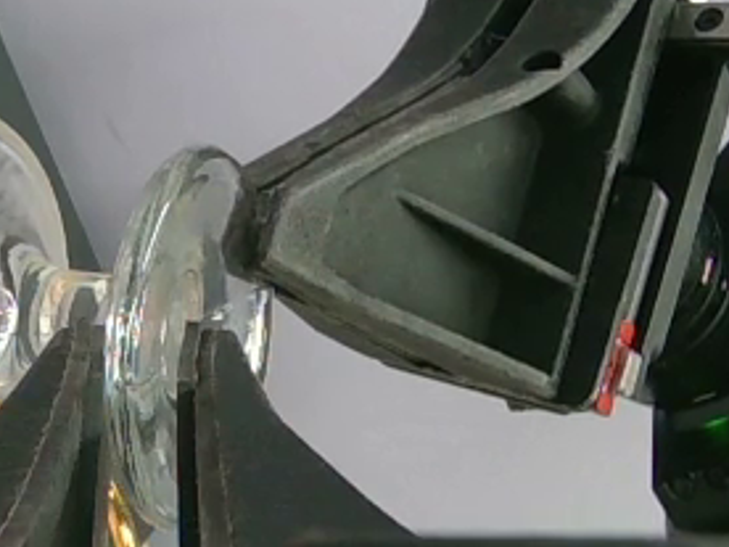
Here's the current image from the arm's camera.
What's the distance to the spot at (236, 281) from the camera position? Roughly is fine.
It's 16 centimeters away.
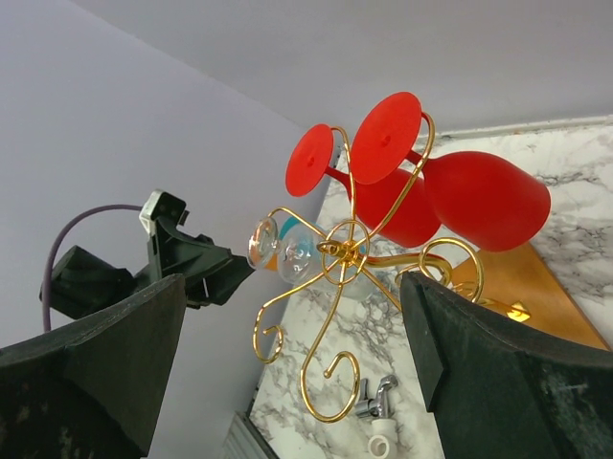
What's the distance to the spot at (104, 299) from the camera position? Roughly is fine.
It's 42 centimeters away.
